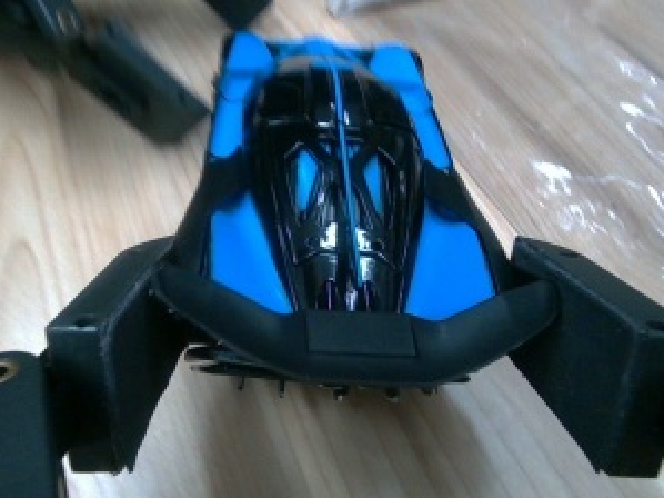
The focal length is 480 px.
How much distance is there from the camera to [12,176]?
15.1 cm

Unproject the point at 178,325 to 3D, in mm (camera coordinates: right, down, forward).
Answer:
(-29, 14, 89)

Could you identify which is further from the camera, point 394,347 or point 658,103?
point 658,103

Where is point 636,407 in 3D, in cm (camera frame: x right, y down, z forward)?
(4.3, 2.3, 7.2)

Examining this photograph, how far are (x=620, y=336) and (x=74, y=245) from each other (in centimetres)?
13.5

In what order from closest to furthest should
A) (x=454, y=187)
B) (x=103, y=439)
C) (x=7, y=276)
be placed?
(x=103, y=439) → (x=454, y=187) → (x=7, y=276)

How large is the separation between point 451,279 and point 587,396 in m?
0.03

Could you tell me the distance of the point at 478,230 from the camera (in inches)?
3.61

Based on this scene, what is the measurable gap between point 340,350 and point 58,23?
0.395ft

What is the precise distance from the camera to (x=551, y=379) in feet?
0.28

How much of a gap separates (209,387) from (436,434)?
5.5cm

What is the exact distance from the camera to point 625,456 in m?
0.07

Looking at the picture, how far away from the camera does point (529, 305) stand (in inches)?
3.26

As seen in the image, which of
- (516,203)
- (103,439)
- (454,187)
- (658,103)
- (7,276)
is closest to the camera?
(103,439)

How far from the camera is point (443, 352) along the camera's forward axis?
71 mm

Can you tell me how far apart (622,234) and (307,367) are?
0.13 metres

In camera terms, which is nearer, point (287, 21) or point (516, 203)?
point (516, 203)

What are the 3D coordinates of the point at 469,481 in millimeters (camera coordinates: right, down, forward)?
(30, 51, 109)

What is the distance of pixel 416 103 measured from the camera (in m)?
0.12

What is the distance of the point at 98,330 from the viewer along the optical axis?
0.06 meters

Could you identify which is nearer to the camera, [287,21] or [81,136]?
[81,136]

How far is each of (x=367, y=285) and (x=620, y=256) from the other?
10.5 cm

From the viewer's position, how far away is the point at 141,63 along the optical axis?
14.0 cm
